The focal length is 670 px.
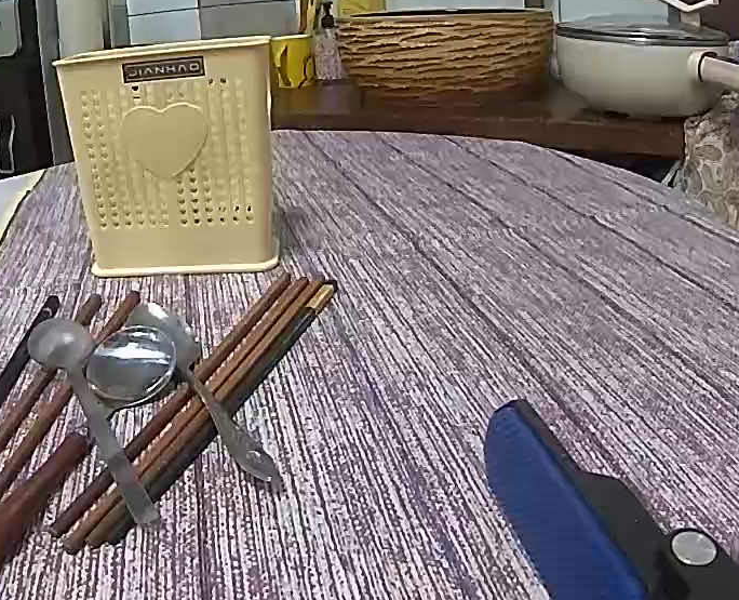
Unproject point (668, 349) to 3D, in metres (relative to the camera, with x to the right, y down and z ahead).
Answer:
(0.167, 0.031, 0.343)

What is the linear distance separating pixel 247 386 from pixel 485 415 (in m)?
0.115

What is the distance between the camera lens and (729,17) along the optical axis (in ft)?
2.876

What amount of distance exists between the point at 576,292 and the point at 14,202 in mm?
524

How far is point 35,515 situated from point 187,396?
98 mm

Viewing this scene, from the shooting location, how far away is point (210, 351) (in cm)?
35.3

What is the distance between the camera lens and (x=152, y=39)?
1.100 metres

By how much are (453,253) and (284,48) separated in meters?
0.932

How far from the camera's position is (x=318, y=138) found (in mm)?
820

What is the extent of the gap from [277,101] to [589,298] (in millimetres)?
860

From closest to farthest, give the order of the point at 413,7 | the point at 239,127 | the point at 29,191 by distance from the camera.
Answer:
1. the point at 239,127
2. the point at 29,191
3. the point at 413,7

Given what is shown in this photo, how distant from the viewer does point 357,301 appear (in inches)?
16.12

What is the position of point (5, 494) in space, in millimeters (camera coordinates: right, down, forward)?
(-143, 85, 235)

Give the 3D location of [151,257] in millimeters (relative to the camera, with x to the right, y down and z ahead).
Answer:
(-150, -28, 441)

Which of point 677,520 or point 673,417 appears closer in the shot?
point 677,520

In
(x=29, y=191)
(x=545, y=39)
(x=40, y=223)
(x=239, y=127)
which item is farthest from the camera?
(x=545, y=39)

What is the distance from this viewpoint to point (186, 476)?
0.259m

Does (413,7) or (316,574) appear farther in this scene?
(413,7)

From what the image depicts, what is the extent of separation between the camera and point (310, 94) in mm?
1180

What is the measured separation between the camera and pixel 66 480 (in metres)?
0.249

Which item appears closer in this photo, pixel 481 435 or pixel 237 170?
pixel 481 435

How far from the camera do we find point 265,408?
0.305 metres

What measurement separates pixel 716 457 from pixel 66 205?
578mm
